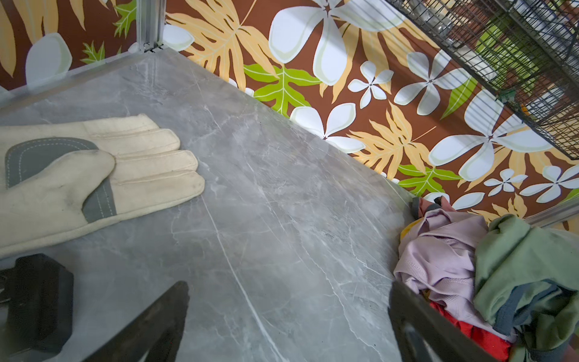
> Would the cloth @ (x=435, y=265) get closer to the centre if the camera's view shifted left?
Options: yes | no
no
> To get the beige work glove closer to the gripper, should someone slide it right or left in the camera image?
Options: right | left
right
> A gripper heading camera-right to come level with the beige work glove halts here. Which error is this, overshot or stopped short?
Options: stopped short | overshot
overshot
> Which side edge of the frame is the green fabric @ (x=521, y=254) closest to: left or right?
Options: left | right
right
